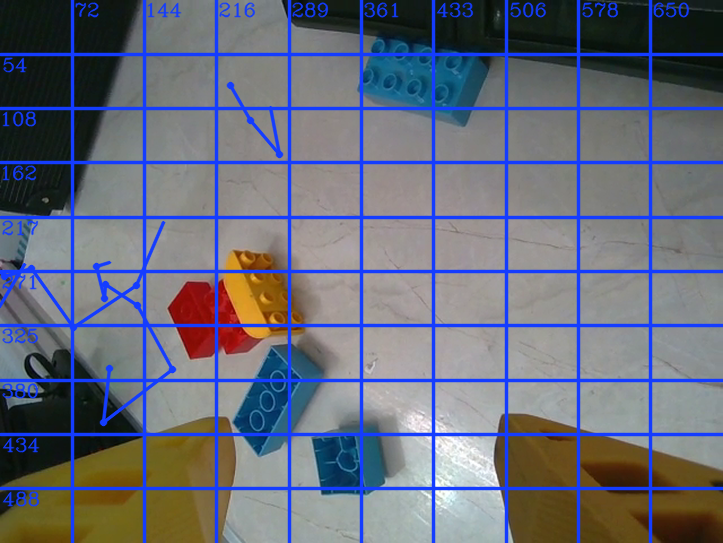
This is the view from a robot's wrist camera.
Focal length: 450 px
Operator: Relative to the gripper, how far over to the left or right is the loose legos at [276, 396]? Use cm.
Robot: 5.1 centimeters to the left
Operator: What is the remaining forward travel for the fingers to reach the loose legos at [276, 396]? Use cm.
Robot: Roughly 14.3 centimeters
